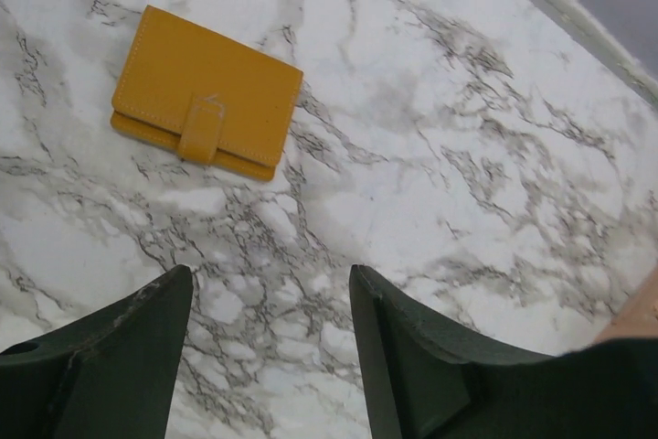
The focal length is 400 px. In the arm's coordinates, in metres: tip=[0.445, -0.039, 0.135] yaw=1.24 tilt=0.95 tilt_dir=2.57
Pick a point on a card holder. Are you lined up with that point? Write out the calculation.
Card holder: pixel (206, 93)
Where the gripper would land if lowered straight down: (221, 260)
Gap right in the picture ≈ -0.014 m
Gap up in the picture ≈ 0.101 m
Picture right, in the arm's axes = (cos(yaw), sin(yaw)) = (cos(1.24), sin(1.24)) = (0.325, 0.946)
Picture up, in the arm's axes = (-sin(yaw), cos(yaw)) = (-0.946, 0.325)
Move = gap right × picture right + gap up × picture up = -0.014 × (0.325, 0.946) + 0.101 × (-0.946, 0.325) = (-0.100, 0.020) m
Goal = tip + move = (0.445, -0.039) + (-0.100, 0.020) = (0.345, -0.019) m
Distance to move = √((-0.100)² + 0.020²) = 0.102 m
Lined up (within 0.02 m)? 0.102 ≥ 0.02, so no
